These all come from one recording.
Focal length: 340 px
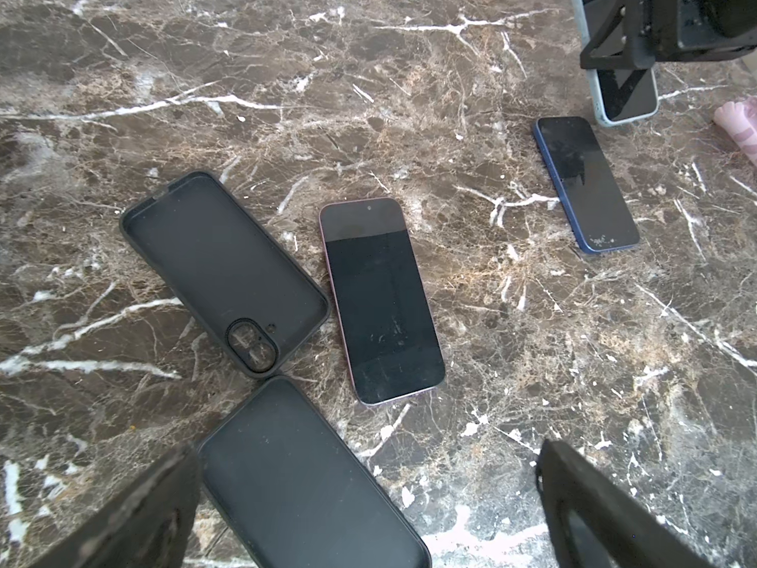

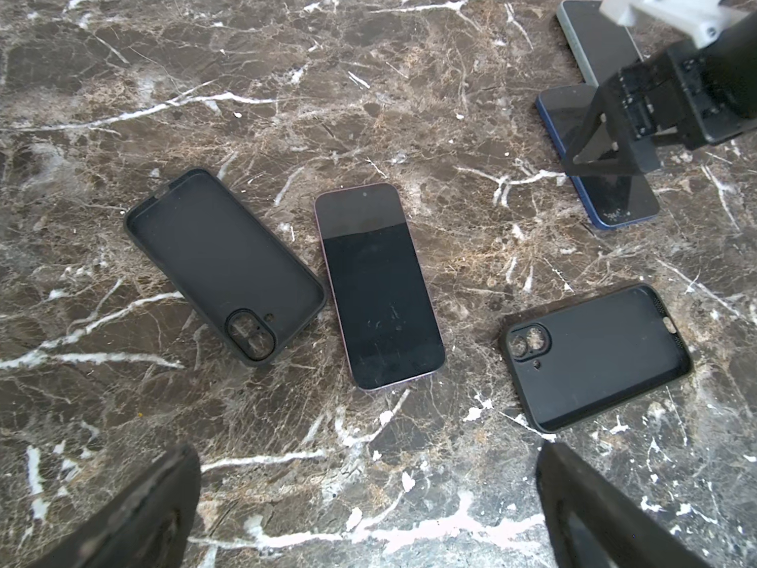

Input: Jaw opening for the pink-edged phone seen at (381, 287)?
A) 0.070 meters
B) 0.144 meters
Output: A
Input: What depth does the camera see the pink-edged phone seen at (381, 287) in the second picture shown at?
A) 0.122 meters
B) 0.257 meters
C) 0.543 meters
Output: B
